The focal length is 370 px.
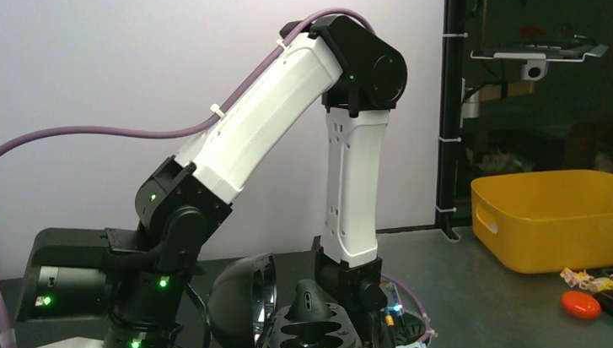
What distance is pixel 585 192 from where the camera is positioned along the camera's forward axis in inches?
31.03

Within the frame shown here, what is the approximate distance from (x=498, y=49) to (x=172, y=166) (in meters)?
0.604

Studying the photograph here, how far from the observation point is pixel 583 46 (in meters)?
0.628

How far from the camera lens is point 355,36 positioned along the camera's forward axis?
356 mm

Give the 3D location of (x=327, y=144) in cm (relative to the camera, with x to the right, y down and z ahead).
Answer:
(4.4, -6.3, 77.5)

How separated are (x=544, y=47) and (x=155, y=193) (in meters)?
0.644

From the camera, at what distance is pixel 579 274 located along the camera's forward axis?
616 mm

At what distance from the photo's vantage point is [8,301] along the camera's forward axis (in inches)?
27.56

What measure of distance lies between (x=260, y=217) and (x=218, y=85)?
293mm

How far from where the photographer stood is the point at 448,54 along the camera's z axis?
0.704 m

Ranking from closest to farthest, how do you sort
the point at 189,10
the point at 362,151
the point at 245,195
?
the point at 362,151, the point at 189,10, the point at 245,195

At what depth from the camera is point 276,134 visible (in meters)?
0.356

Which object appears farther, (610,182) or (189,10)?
(610,182)

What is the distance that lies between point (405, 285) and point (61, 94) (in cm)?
74.1

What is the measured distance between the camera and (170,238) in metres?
0.299

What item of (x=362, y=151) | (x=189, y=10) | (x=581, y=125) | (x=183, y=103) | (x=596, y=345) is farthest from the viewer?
(x=581, y=125)

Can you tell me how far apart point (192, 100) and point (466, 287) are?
618mm

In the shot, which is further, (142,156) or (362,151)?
(142,156)

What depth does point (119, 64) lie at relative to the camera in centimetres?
69.8

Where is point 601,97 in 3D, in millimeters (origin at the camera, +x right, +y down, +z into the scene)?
(1264, -326, 1526)

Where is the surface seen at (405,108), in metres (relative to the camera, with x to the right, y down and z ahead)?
(0.205, -0.136, 0.756)

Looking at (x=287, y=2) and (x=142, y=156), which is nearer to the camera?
(x=287, y=2)

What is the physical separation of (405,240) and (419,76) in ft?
1.143
